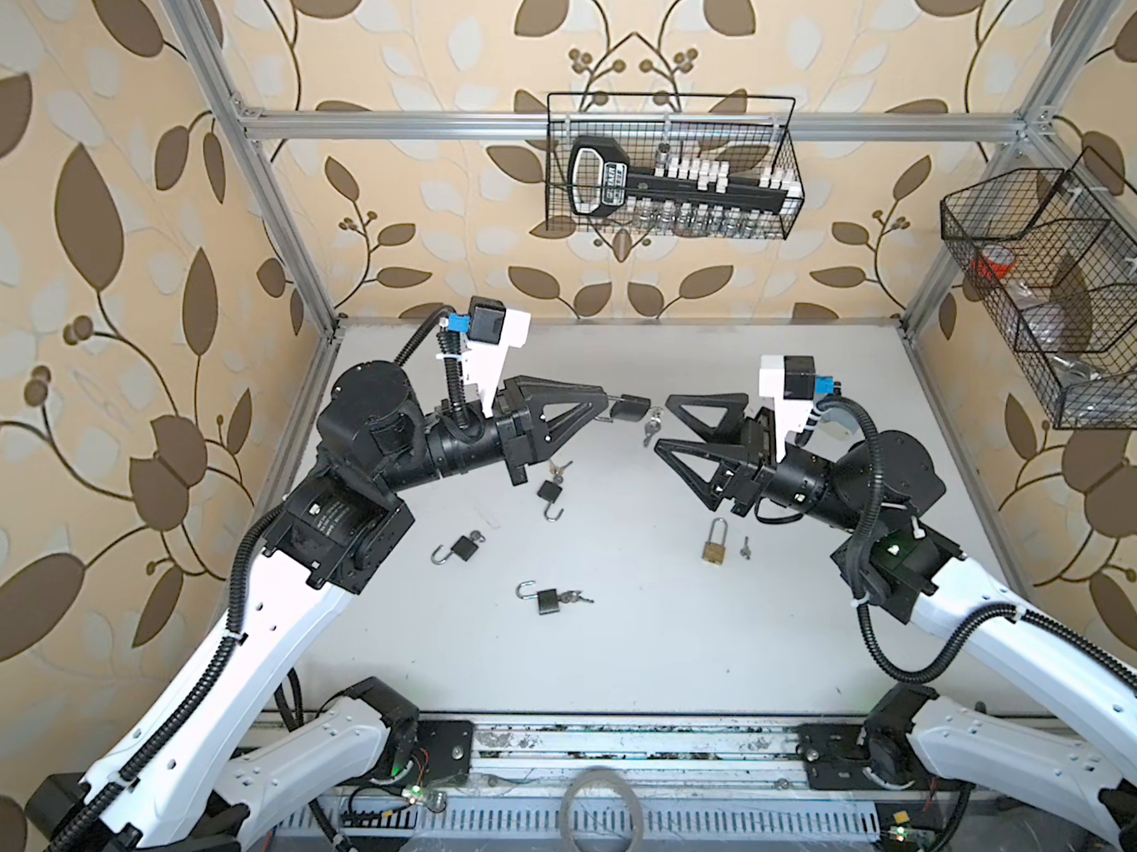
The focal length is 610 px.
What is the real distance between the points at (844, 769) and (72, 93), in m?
1.175
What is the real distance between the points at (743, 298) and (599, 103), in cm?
48.3
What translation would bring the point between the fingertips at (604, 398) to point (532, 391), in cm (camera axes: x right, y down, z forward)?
-6.2, -0.6, -3.6
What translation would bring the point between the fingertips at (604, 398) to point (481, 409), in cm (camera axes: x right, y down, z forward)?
-10.2, 0.8, -5.1
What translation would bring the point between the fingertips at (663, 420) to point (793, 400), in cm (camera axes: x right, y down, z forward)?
10.3, -2.1, -6.3
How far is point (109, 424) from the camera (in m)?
0.714
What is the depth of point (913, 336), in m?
1.265
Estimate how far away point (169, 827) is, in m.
0.378
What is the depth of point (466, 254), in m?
1.143
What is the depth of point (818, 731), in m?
0.764
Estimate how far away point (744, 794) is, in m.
0.730
